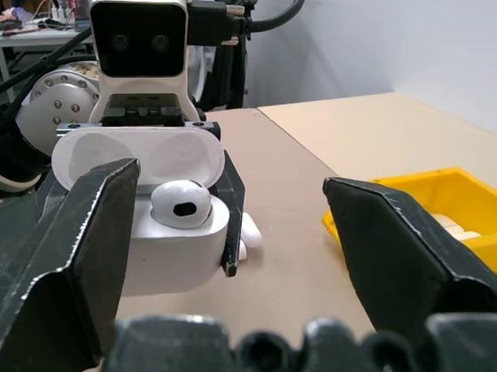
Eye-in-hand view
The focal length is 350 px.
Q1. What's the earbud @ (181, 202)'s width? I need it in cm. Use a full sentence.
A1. A gripper closing on the earbud @ (181, 202) needs an opening of about 1.8 centimetres.

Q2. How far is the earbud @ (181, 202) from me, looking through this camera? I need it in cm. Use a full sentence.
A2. The earbud @ (181, 202) sits 10.3 centimetres from the camera.

